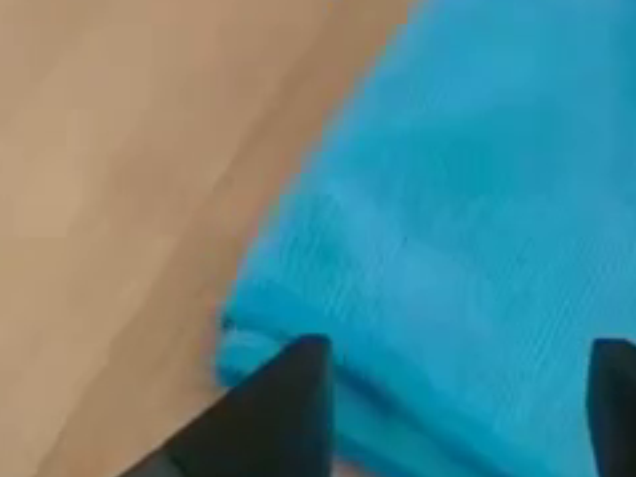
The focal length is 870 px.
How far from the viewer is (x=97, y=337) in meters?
0.18

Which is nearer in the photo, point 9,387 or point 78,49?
point 9,387

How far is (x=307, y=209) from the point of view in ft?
0.57

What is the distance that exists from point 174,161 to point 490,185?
70 millimetres

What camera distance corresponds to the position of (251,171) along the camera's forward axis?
7.81 inches

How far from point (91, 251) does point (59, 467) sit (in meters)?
0.04

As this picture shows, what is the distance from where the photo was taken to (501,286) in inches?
7.00

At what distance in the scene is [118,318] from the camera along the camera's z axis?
0.584 feet

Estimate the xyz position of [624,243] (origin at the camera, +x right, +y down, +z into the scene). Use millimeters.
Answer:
(68, 1, 188)

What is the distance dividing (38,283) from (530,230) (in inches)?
4.06

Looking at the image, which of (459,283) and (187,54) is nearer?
(459,283)

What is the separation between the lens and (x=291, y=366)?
9.8cm

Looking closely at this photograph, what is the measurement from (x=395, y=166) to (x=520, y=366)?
4.9 cm

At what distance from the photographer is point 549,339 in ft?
0.57

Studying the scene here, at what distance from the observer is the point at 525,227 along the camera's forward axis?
7.27 inches

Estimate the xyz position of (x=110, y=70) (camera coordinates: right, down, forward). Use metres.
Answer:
(-0.048, -0.039, 0.204)

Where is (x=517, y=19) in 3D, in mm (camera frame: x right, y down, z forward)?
(49, -53, 208)

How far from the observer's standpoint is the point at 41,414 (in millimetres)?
167

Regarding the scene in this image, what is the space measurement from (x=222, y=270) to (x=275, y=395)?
0.10m
